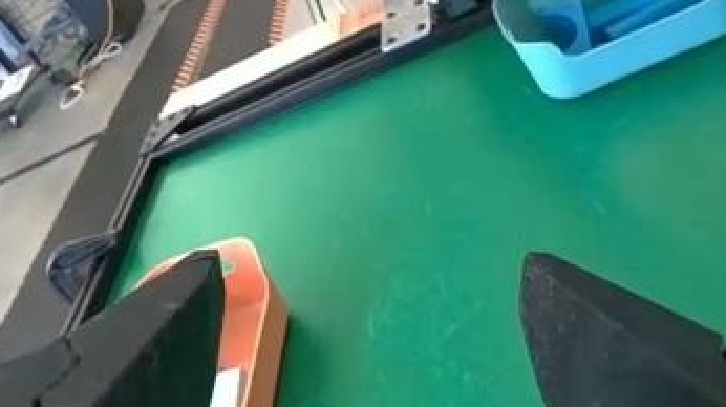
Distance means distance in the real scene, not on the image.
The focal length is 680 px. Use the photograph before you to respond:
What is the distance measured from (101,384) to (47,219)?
3.339m

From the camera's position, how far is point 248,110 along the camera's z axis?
27.76 inches

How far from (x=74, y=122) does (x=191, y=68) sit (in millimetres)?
843

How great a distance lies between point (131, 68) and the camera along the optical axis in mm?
4031

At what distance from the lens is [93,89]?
406.3 cm

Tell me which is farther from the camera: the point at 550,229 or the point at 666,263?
the point at 550,229

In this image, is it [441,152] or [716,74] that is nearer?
[716,74]

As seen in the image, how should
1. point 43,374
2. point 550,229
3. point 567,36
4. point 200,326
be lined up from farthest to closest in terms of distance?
point 567,36 > point 550,229 > point 200,326 > point 43,374

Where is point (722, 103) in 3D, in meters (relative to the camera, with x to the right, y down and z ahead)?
(0.214, -0.060, 0.418)

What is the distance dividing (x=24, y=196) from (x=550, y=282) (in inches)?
147.51

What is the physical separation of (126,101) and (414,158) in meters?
3.440

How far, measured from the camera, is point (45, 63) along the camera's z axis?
4.464 metres

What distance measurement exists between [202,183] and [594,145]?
0.380 m

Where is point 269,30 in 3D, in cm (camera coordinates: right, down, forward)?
(-47.4, -87.1, 335.2)

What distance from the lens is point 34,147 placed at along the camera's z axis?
12.597 feet

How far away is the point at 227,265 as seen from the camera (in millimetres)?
471

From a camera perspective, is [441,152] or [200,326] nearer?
[200,326]

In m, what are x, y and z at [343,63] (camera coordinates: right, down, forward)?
(-0.021, -0.140, 0.676)

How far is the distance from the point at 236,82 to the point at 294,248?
13.07 inches

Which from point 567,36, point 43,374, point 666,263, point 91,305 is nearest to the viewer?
point 43,374

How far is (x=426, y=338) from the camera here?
0.399 m

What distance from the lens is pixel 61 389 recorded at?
2.45 inches

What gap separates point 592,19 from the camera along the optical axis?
507mm
